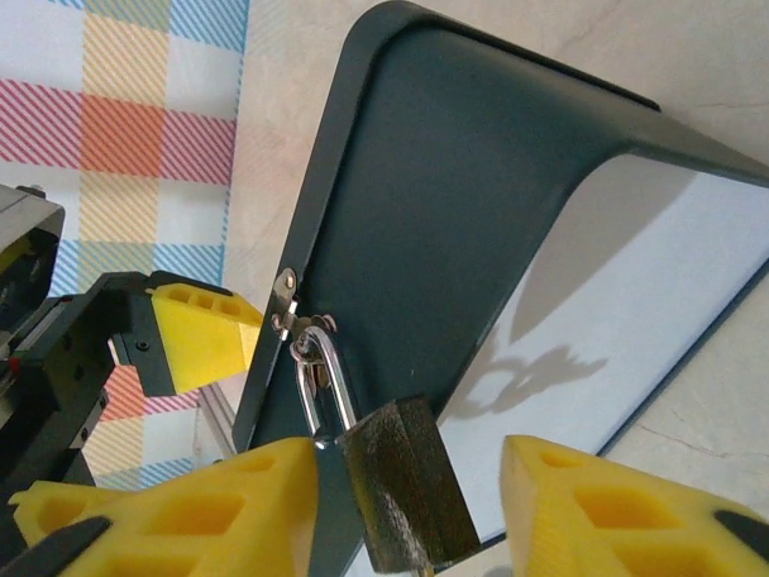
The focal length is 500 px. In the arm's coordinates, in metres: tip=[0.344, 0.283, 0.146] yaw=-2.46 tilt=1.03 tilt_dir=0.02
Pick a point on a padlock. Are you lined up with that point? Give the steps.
Padlock: at (405, 482)
Going straight down, the gripper lands at: (406, 462)
Error right in the image ≈ 0.002 m
Error up in the image ≈ -0.003 m
Image right, in the arm's axes = (cos(yaw), sin(yaw)) = (cos(-2.46), sin(-2.46)) = (-0.777, -0.630)
Image up, in the arm's axes = (-sin(yaw), cos(yaw)) = (0.630, -0.777)
Move = error right × image right + error up × image up = 0.002 × (-0.777, -0.630) + (-0.003) × (0.630, -0.777) = (-0.003, 0.001) m
Goal = tip + move = (0.344, 0.283) + (-0.003, 0.001) = (0.341, 0.284) m
Length of the move = √((-0.003)² + 0.001²) = 0.003 m
Lined up (within 0.02 m)? 0.003 < 0.02, so yes
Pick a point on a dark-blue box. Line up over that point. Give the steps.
Dark-blue box: at (455, 223)
Going straight down, the gripper lands at: (406, 462)
Error right in the image ≈ 0.007 m
Error up in the image ≈ 0.045 m
Image right, in the arm's axes = (cos(yaw), sin(yaw)) = (cos(-2.46), sin(-2.46)) = (-0.777, -0.630)
Image up, in the arm's axes = (-sin(yaw), cos(yaw)) = (0.630, -0.777)
Move = error right × image right + error up × image up = 0.007 × (-0.777, -0.630) + 0.045 × (0.630, -0.777) = (0.023, -0.039) m
Goal = tip + move = (0.344, 0.283) + (0.023, -0.039) = (0.367, 0.244) m
Length of the move = √(0.023² + (-0.039)²) = 0.045 m
Lined up before the move (within 0.02 m)? 0.045 ≥ 0.02, so no
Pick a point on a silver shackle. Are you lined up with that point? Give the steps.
Silver shackle: at (316, 381)
Going straight down, the gripper lands at: (406, 462)
Error right in the image ≈ -0.047 m
Error up in the image ≈ 0.010 m
Image right, in the arm's axes = (cos(yaw), sin(yaw)) = (cos(-2.46), sin(-2.46)) = (-0.777, -0.630)
Image up, in the arm's axes = (-sin(yaw), cos(yaw)) = (0.630, -0.777)
Move = error right × image right + error up × image up = -0.047 × (-0.777, -0.630) + 0.010 × (0.630, -0.777) = (0.043, 0.022) m
Goal = tip + move = (0.344, 0.283) + (0.043, 0.022) = (0.387, 0.305) m
Length of the move = √(0.043² + 0.022²) = 0.048 m
Lined up (within 0.02 m)? 0.048 ≥ 0.02, so no
